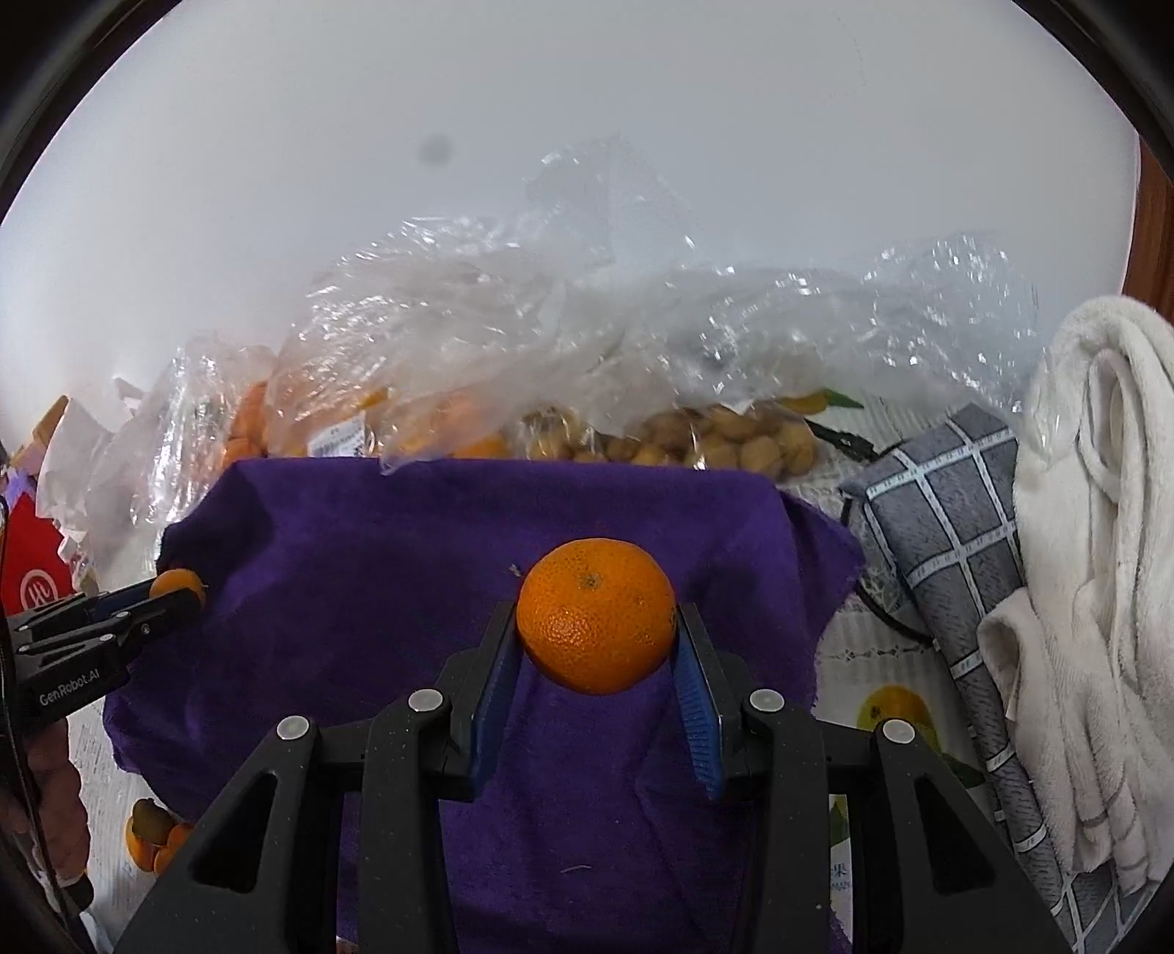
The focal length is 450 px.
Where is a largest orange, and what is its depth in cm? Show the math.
Position in the image: (596, 604)
Edge pixels: (531, 657), (663, 573)
Size in the image = √((663 − 531)² + (657 − 573)²) = 156 px
Physical size ≈ 3.7 cm
Depth = focal length × physical size / size in the image = 450 × 3.7 / 156 = 10.7 cm
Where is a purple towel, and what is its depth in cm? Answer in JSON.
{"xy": [344, 577], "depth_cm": 20.7}
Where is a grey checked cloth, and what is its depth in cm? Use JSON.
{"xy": [935, 501], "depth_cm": 15.6}
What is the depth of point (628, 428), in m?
0.182
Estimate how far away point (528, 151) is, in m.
0.198
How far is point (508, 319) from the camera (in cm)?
21.7
